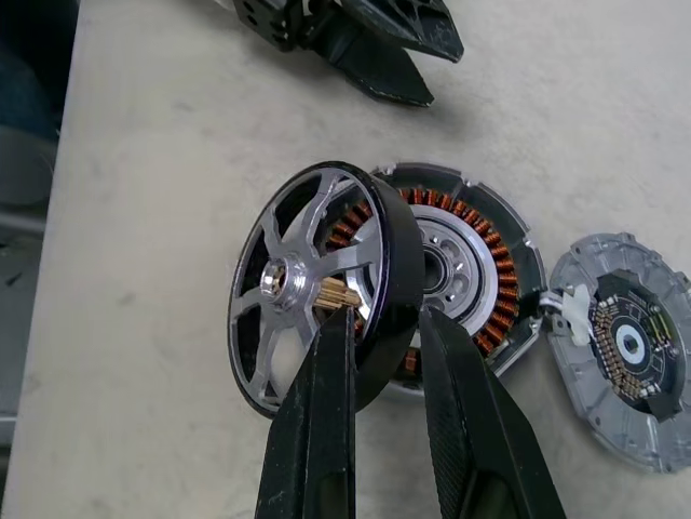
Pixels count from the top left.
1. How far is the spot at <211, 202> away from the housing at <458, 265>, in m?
~0.112 meters
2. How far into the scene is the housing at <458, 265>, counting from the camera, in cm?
~15.7 centimeters
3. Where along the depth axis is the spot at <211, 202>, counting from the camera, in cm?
~19.4 centimeters
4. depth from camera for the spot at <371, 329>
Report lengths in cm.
~9.5 centimeters
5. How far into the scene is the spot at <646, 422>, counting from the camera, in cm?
~15.8 centimeters
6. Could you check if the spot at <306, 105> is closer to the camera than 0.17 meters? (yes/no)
No
